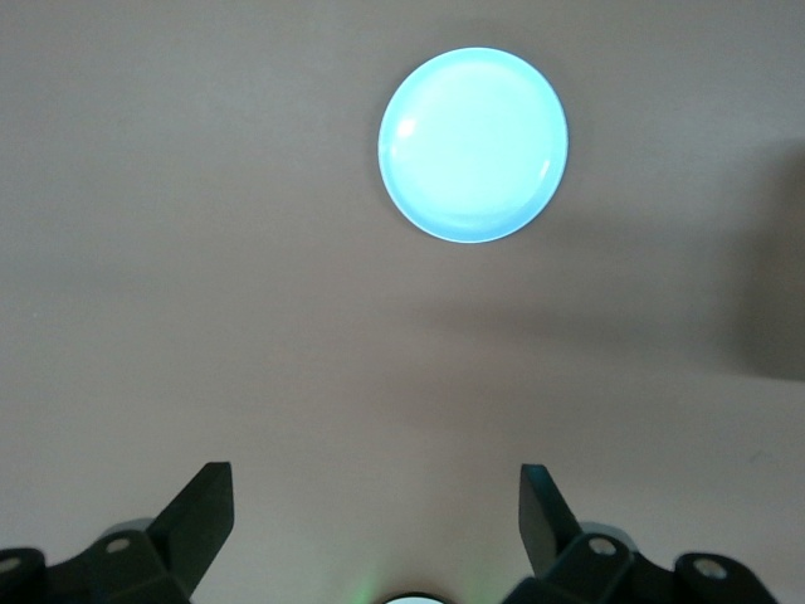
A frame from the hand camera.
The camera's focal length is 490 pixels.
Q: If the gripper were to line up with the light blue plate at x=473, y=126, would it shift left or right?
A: Right
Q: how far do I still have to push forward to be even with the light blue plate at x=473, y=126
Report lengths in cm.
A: ~34.6 centimeters
